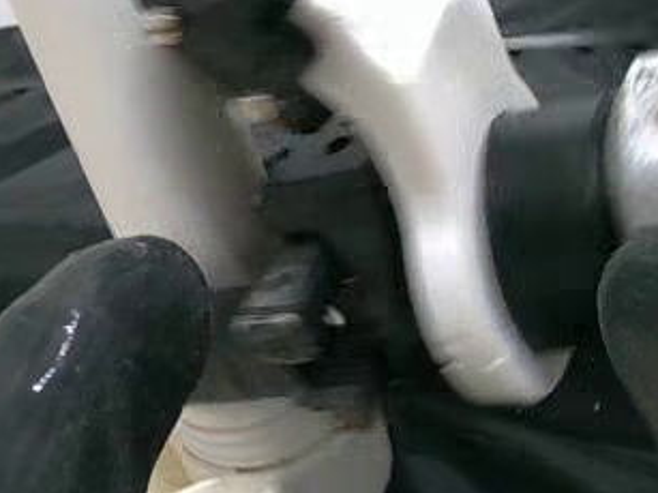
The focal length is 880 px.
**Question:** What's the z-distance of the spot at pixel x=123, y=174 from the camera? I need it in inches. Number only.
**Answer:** 6.8

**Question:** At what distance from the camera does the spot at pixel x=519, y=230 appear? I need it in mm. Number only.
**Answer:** 144

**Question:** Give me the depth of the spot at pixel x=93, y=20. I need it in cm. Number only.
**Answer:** 15.7

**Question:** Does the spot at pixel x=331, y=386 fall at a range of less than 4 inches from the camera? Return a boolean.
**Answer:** False

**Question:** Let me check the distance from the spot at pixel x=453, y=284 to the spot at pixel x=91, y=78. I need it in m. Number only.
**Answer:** 0.078

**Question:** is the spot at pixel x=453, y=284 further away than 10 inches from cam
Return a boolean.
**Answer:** False

